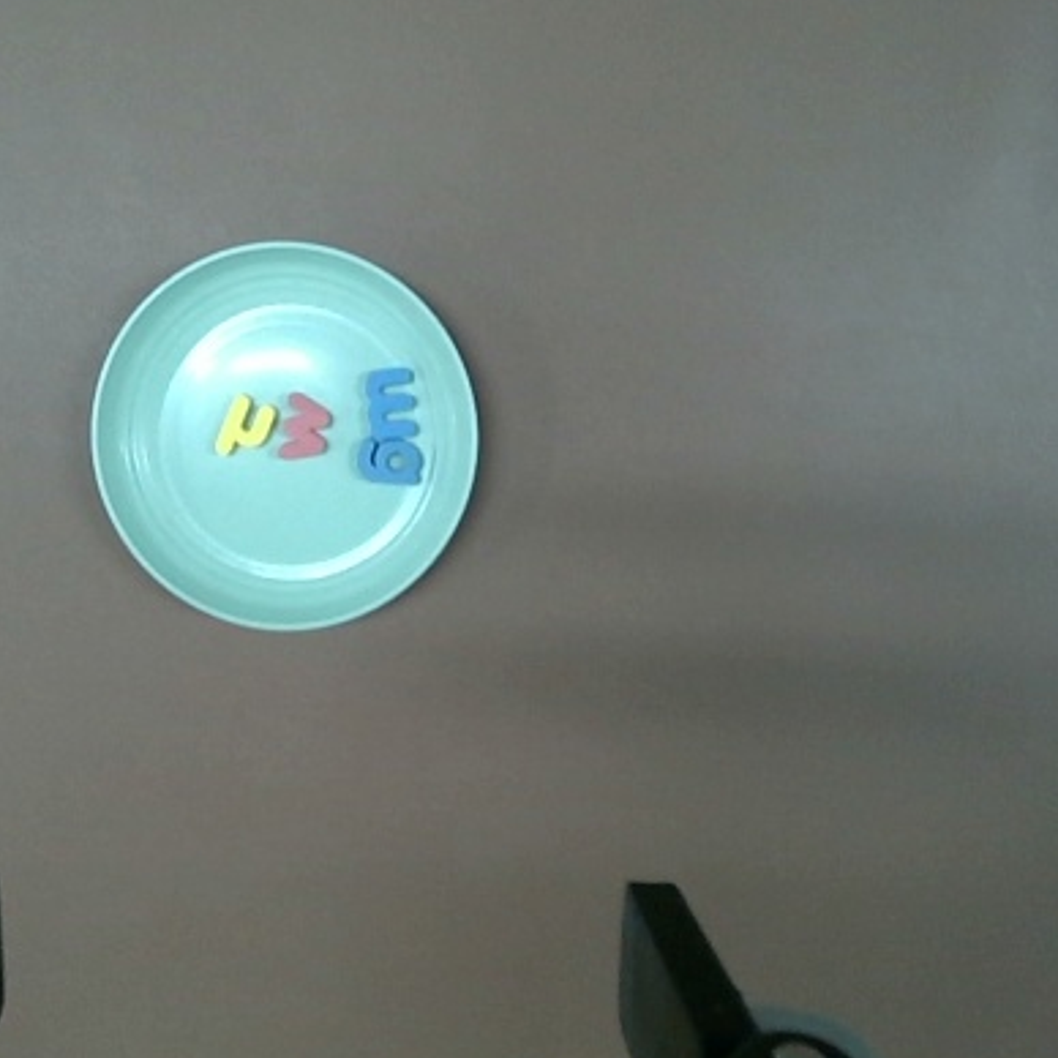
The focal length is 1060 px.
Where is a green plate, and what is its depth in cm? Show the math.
Position in the image: (282, 407)
Opposite edges: (284, 244), (284, 628)
Size in pixels = 628 − 244 = 384 px
True size ≈ 19.9 cm
Depth = focal length × true size / size in pixels = 1060 × 19.9 / 384 = 54.9 cm
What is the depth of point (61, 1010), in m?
0.624
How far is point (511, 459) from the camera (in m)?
0.569
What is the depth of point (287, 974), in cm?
61.6
